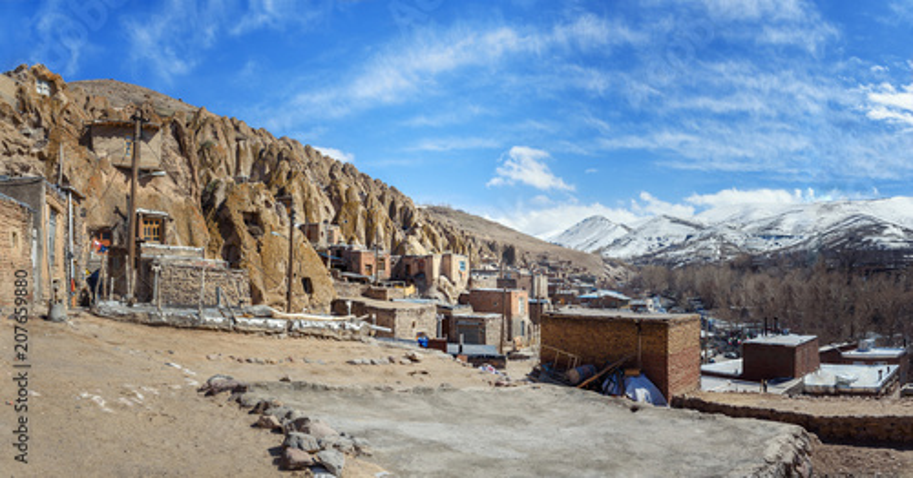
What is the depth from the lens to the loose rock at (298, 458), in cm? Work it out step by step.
Edge pixels: (282, 458), (314, 458)
Physical span across the line of sight ≈ 33.7 cm
Apparent span = 314 - 282 = 32 px
Focal length ≈ 560 px
Distance from the camera = focal length * physical span / apparent span = 560 * 33.7 / 32 = 589.8 cm
